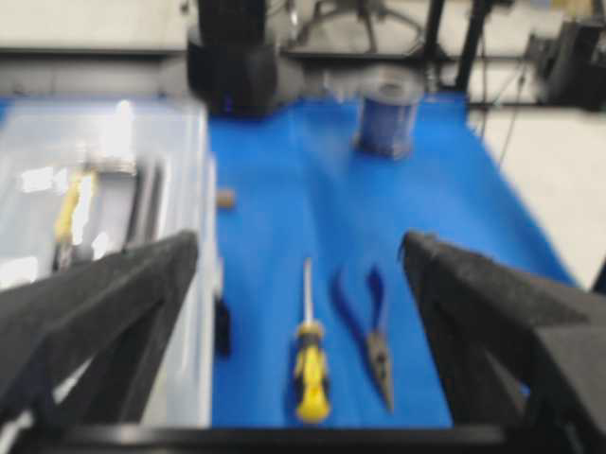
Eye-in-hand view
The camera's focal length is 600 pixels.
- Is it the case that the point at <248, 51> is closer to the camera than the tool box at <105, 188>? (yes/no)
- No
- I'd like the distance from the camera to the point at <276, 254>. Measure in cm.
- Looks like 56.1 cm.
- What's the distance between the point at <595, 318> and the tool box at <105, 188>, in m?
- Straight line: 0.365 m.
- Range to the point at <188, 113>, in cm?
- The point at <188, 113> sits about 50.3 cm away.
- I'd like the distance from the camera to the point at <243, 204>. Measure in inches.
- The depth is 24.2 in.
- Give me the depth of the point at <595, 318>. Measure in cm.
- About 9.4 cm from the camera.
